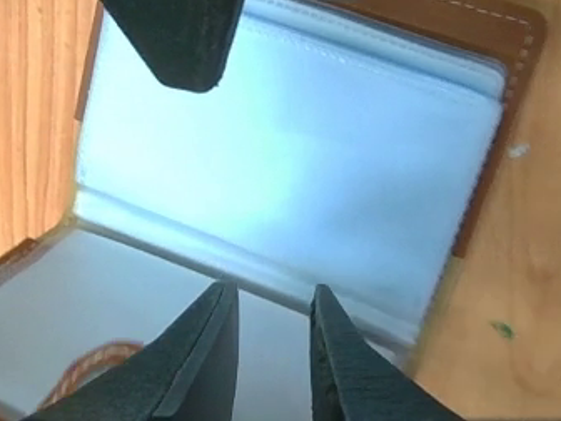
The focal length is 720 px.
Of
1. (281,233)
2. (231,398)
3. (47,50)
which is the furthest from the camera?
(47,50)

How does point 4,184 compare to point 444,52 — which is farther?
point 4,184

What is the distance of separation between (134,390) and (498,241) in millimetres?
105

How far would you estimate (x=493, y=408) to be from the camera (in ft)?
0.59

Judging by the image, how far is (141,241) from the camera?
0.596ft

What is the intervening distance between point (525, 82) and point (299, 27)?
0.165 feet

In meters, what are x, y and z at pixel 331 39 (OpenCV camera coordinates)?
(0.011, -0.037, 0.155)

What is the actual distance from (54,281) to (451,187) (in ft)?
0.30

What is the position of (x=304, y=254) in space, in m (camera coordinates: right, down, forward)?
(0.006, 0.010, 0.169)

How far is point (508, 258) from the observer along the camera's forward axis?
16.8 centimetres

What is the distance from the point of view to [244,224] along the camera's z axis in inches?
6.77

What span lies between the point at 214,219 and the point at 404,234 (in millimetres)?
46

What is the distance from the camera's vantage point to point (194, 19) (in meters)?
0.09

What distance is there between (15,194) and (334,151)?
0.10m

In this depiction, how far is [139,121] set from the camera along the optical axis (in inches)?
6.84

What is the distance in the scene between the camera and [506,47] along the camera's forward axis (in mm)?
151

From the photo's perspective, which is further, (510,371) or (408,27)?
(510,371)

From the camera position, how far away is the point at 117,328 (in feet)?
0.52

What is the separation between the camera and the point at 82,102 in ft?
0.62

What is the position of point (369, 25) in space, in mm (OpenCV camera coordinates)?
(19, -40, 154)

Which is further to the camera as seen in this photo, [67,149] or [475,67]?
[67,149]

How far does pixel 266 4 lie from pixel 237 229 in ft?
0.17

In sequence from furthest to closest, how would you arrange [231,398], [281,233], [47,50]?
[47,50]
[281,233]
[231,398]
